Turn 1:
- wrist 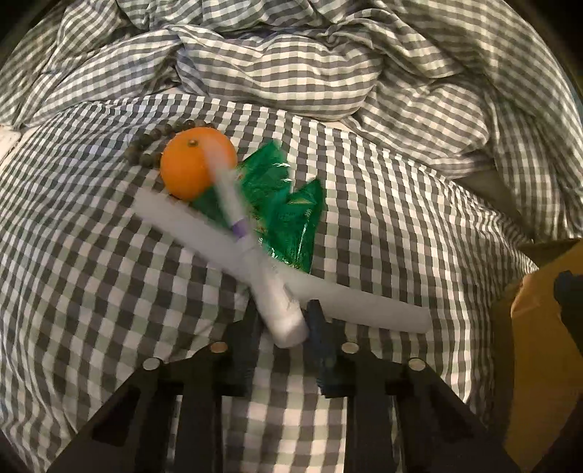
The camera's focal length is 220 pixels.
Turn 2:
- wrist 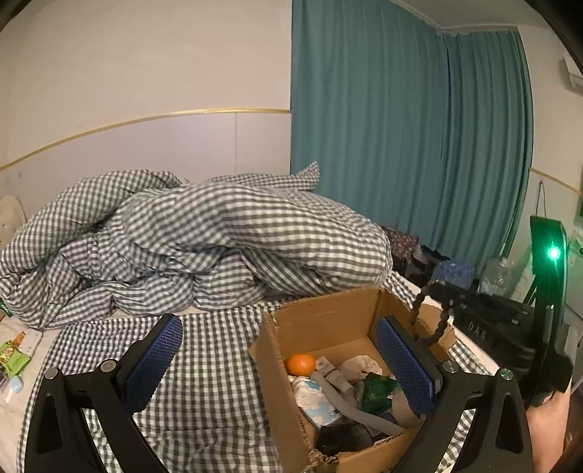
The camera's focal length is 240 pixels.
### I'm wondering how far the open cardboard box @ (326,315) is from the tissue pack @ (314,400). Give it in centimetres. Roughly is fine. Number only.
17

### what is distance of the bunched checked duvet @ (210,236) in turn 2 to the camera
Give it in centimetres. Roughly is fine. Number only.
50

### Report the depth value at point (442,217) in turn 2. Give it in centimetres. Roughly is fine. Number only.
207

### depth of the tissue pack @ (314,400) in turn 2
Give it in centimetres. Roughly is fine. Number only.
33

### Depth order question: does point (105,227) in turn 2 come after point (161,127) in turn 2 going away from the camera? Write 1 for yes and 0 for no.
0

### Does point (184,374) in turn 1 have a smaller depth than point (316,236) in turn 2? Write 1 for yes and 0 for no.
1

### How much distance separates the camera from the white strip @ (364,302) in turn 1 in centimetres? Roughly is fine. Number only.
13

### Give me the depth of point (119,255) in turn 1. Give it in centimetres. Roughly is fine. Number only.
11

